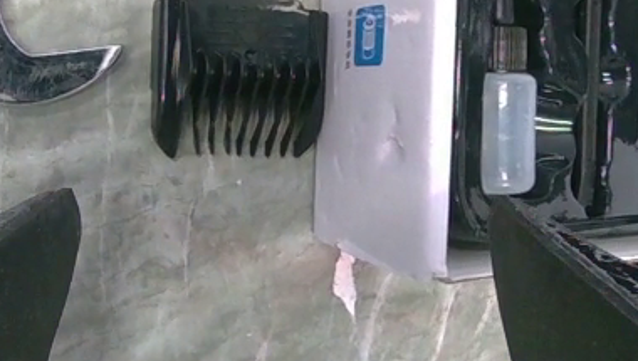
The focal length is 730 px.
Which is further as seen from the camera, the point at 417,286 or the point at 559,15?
the point at 417,286

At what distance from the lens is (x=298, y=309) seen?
0.736ft

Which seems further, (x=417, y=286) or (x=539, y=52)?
(x=417, y=286)

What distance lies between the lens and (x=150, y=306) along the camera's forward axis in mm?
203

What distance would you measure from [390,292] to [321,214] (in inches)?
1.74

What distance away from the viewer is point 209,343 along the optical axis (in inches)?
8.35

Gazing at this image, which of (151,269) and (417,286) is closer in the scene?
(151,269)

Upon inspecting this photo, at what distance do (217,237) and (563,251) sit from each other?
0.390 feet

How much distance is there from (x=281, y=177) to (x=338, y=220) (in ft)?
0.08

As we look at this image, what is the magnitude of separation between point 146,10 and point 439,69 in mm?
82

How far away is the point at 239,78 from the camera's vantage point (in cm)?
19.2

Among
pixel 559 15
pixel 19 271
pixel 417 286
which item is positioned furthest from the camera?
pixel 417 286

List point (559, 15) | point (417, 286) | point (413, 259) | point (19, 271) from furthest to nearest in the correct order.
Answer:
point (417, 286) > point (559, 15) > point (413, 259) > point (19, 271)

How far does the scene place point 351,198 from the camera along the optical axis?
0.641 ft

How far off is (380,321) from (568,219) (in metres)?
0.07

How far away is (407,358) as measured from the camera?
246mm

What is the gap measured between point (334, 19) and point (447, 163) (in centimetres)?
6.2

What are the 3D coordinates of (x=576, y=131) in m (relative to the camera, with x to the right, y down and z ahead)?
(0.070, -0.013, 0.198)

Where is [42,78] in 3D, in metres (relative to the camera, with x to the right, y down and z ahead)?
(-0.067, -0.025, 0.174)

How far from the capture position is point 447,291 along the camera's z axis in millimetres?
250

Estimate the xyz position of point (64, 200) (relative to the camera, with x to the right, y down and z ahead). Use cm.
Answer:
(-5.0, 0.4, 14.3)

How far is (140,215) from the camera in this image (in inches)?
7.81

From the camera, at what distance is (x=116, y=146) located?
193mm
